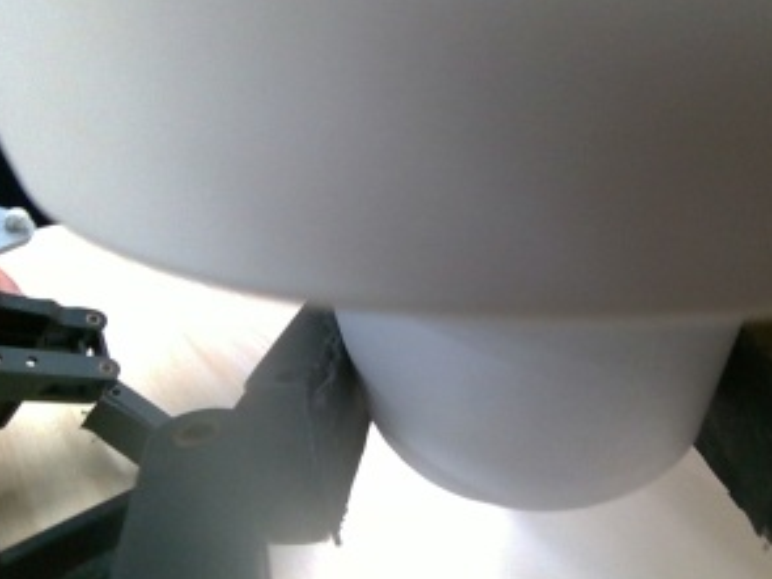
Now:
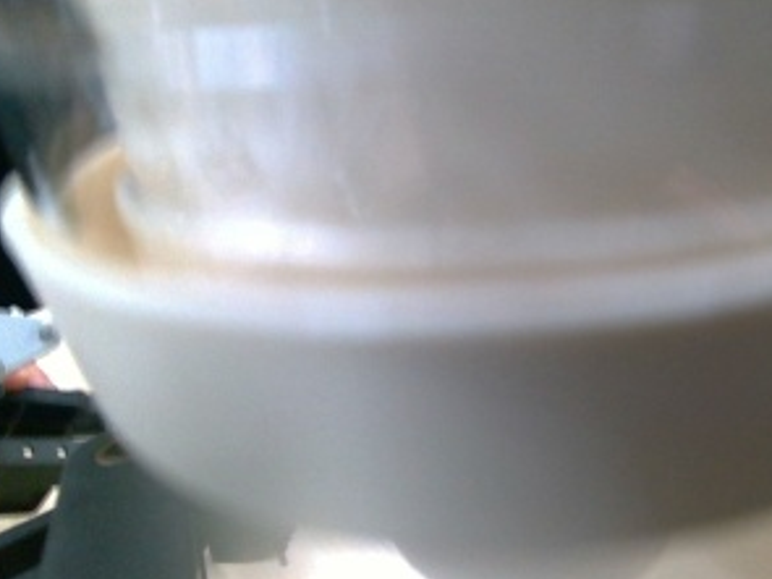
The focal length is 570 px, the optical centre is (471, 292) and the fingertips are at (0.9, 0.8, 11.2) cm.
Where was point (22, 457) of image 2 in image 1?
out of view
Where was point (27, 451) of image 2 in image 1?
out of view
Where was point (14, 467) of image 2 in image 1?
out of view
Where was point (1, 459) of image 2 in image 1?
out of view
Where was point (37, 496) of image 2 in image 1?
[6, 411]
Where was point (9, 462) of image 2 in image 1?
out of view
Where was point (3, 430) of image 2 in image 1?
out of view
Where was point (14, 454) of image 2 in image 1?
out of view
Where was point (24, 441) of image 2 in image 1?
out of view
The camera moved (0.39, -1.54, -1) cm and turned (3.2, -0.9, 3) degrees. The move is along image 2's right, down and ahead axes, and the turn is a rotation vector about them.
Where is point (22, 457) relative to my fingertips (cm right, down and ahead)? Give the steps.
Same point in image 1: out of view, so can't triangulate
Estimated depth: about 19.3 cm
Right of the camera: about -15.4 cm
Down from the camera: about 5.6 cm
From the fingertips = (right, down, depth) - fingertips = (-15.4, 5.6, 19.3) - (0.9, 0.8, 11.2) = (-16.3, 4.8, 8.1) cm
Would the fingertips close on that exact spot? no
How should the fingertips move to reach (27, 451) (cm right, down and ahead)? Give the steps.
Same point in image 1: out of view, so can't triangulate
Estimated depth: about 19.6 cm
Right of the camera = (x - centre x) * depth / focal length = (27 - 471) * 19.6 / 570 = -15.3 cm
Down from the camera = (y - centre y) * depth / focal length = (451 - 292) * 19.6 / 570 = 5.5 cm
From the fingertips = (right, down, depth) - fingertips = (-15.3, 5.5, 19.6) - (0.9, 0.8, 11.2) = (-16.2, 4.7, 8.4) cm
Would the fingertips close on that exact spot? no
